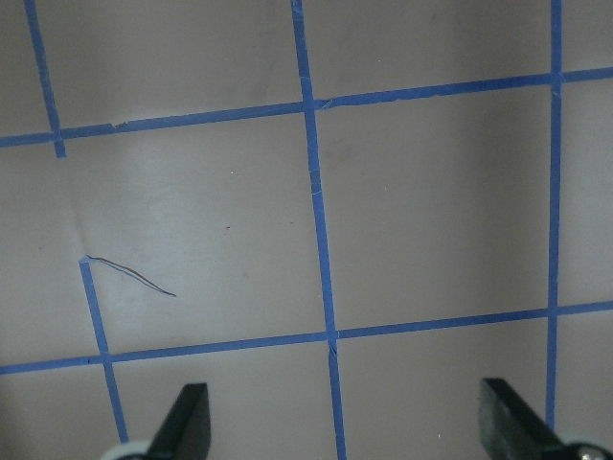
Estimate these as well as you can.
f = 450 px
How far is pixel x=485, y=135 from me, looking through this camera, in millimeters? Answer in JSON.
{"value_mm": 437}
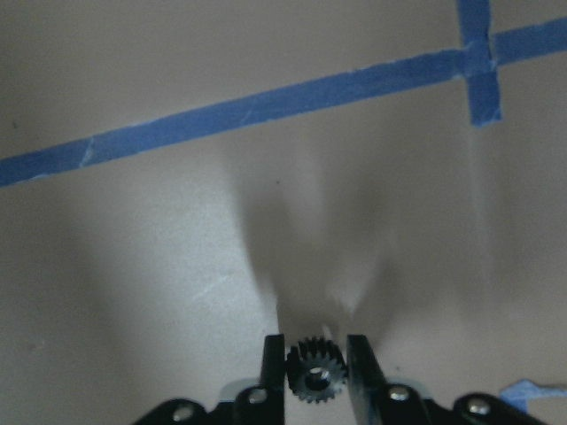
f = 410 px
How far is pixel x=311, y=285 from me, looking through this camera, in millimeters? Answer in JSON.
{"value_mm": 157}
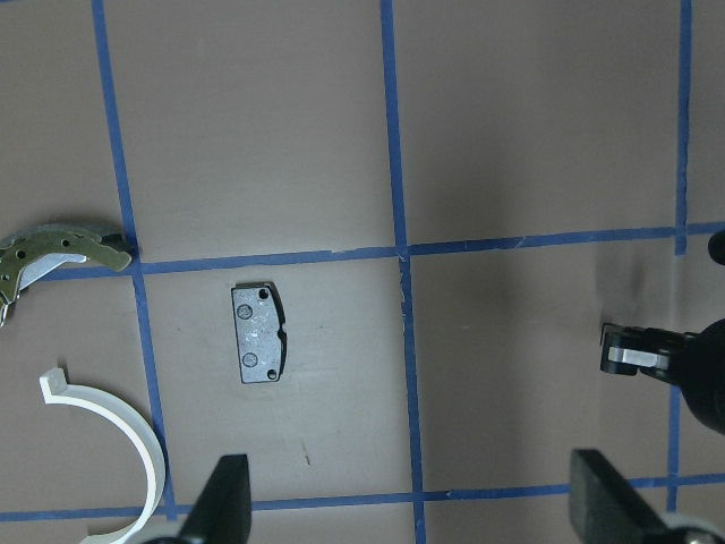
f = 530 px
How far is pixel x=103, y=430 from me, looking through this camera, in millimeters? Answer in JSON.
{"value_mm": 496}
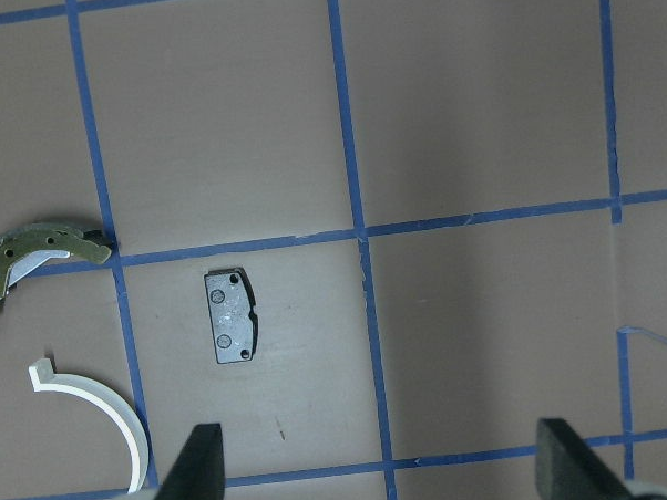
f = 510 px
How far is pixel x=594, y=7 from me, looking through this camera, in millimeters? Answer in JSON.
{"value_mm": 460}
